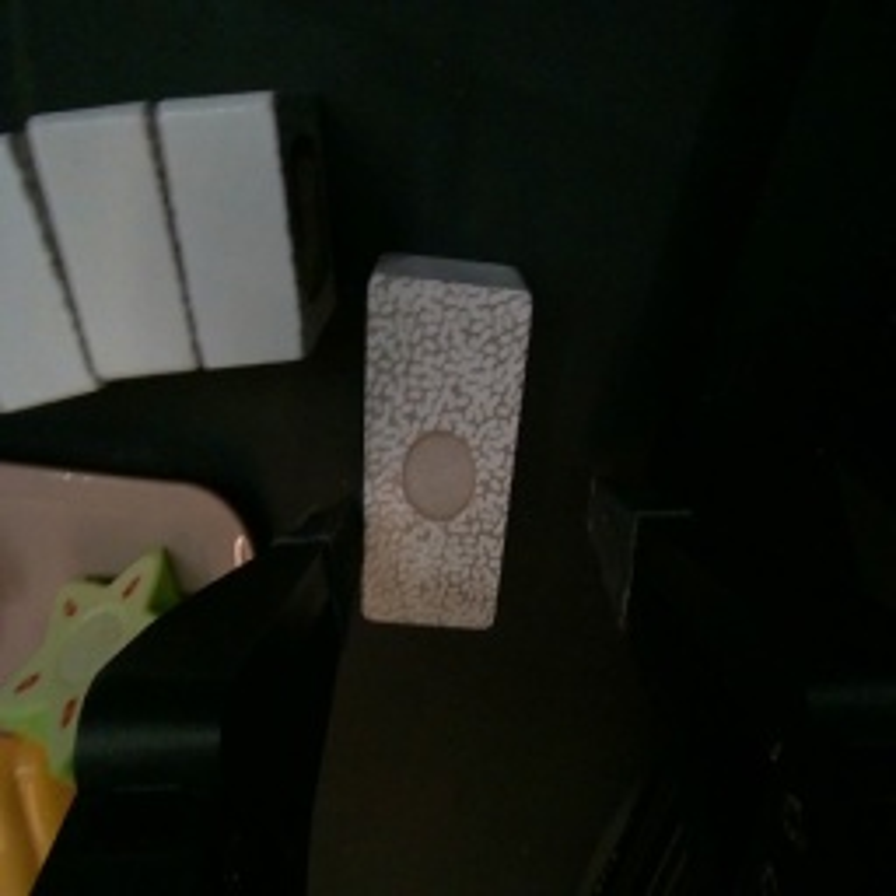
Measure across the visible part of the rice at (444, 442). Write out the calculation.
Physical size ~ 3.5 cm
Edges: (369, 441), (512, 444)
Apparent size = sqrt((512 - 369)**2 + (444 - 441)**2) = 143 px
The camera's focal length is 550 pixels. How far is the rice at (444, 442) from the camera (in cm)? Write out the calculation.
Distance from the camera = focal length * physical size / apparent size = 550 * 3.5 / 143 = 13.5 cm
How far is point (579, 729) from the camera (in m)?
0.192
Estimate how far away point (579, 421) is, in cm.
15.7
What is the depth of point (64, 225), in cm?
10.6
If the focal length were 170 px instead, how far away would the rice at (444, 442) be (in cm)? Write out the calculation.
Distance from the camera = focal length * physical size / apparent size = 170 * 3.5 / 143 = 4.2 cm
